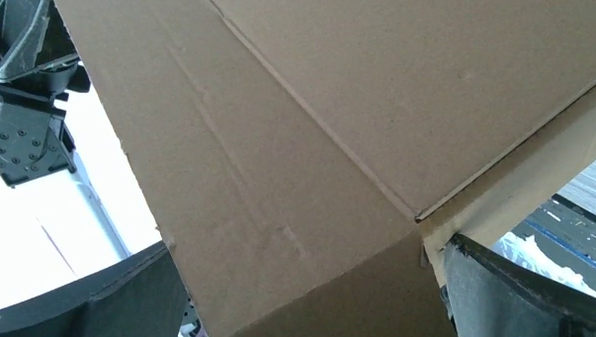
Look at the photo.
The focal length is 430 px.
1. From the camera's point of view, is the point at (51,222) or the point at (419,44) farther away? Answer in a sentence.
Measured from the camera, the farther of the point at (419,44) and the point at (51,222) is the point at (51,222).
2. From the camera's point of view, is the point at (418,103) or the point at (165,65) farther away? Answer in a sentence.
Measured from the camera, the farther of the point at (165,65) and the point at (418,103) is the point at (165,65).
3. Estimate the camera's range to the point at (396,180). Answer in a sentence.
The photo places the point at (396,180) at a depth of 11 cm.
4. So how far away from us is the point at (549,35) in this picture? Answer in a sentence.
Relative to the camera, the point at (549,35) sits at a depth of 13 cm.
5. Find the distance between the point at (584,111) and the camera. Tell me briefly.
The depth of the point at (584,111) is 12 cm.
6. What distance is there between the point at (396,180) and the point at (584,111)? Answer in a sentence.
In the real scene, the point at (396,180) and the point at (584,111) are separated by 6 cm, point to point.
